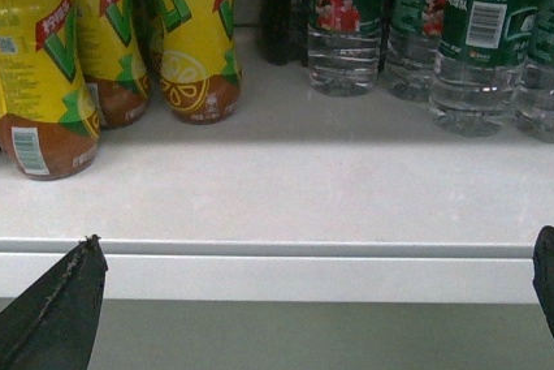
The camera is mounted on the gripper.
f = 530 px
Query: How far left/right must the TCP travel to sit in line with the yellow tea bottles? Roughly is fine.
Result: I'd say 6 inches to the left.
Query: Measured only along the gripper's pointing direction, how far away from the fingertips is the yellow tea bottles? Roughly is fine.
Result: 9 inches ahead.
